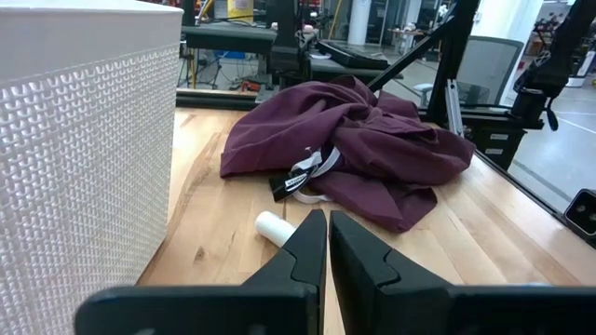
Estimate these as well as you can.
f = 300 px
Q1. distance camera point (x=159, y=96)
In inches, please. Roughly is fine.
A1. 10

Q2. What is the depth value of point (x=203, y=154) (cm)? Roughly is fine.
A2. 54

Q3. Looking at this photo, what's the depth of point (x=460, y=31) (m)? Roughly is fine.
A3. 0.74

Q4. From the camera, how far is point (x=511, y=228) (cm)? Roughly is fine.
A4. 41

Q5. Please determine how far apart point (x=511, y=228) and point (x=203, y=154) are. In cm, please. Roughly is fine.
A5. 50

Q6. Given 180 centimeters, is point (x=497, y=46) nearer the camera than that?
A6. No.

